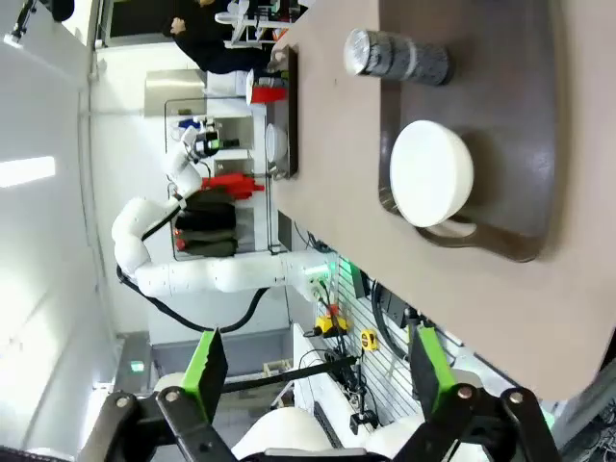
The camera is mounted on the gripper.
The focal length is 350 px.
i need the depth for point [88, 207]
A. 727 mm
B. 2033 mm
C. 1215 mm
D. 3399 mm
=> D
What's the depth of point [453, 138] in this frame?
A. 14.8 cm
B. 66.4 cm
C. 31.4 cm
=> C
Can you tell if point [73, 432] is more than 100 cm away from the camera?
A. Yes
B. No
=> A
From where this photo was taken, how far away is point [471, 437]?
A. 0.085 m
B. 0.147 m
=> A
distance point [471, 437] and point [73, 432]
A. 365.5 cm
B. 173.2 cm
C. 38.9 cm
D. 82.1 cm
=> A
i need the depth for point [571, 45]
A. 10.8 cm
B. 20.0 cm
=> B
